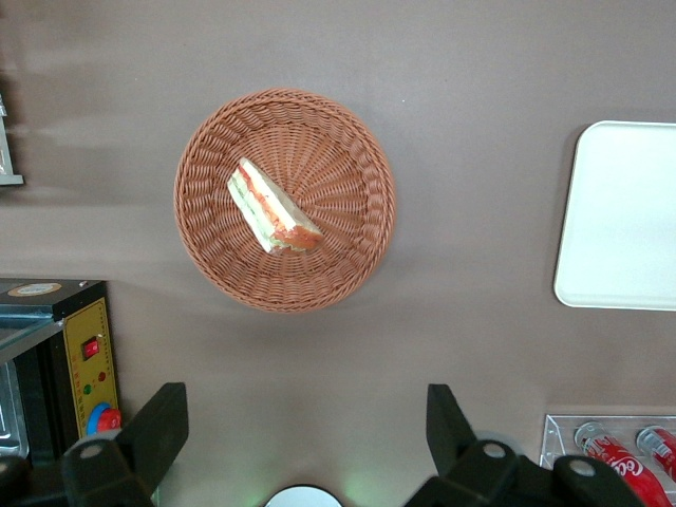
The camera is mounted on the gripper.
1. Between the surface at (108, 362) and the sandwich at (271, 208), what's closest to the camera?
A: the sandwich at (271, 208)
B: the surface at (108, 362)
A
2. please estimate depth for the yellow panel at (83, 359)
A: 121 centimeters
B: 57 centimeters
B
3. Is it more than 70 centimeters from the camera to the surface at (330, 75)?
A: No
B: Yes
A
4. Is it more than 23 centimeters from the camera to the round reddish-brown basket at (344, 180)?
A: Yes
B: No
A
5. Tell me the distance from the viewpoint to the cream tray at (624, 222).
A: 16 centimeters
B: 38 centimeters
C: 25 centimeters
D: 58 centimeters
D
